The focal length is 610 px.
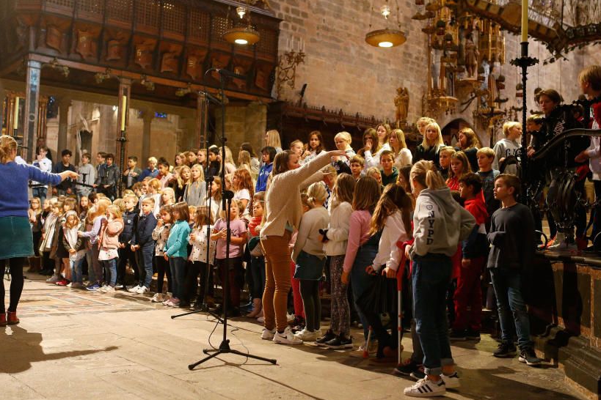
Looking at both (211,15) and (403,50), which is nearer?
(211,15)

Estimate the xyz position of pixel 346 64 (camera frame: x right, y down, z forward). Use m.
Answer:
(1.36, -4.01, 17.91)

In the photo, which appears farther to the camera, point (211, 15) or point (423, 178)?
point (211, 15)

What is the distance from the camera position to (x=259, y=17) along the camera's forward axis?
1559 cm

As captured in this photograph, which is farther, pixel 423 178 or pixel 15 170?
pixel 15 170

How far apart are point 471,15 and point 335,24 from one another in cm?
622

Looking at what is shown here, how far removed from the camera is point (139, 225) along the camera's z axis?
8.39 metres

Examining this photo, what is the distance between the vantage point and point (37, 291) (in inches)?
318

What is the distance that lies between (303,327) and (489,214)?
210cm

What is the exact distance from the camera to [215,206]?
797cm

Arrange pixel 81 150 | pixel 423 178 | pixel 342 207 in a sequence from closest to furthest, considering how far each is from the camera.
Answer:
pixel 423 178 < pixel 342 207 < pixel 81 150

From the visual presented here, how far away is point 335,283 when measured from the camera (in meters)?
5.23

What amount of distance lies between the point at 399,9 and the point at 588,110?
621 inches

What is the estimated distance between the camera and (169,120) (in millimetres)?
22144

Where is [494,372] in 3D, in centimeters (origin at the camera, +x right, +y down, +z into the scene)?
(136, 121, 431)

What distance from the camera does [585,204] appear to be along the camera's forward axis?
436cm

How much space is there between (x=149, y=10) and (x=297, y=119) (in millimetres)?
4573

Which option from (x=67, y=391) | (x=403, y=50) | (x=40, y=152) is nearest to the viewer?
(x=67, y=391)

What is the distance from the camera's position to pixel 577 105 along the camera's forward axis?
474 centimetres

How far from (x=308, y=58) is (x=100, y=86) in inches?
221

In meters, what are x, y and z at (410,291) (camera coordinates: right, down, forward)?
(0.96, 0.80, 5.34)

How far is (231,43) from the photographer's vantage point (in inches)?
592

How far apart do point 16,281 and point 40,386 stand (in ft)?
6.95
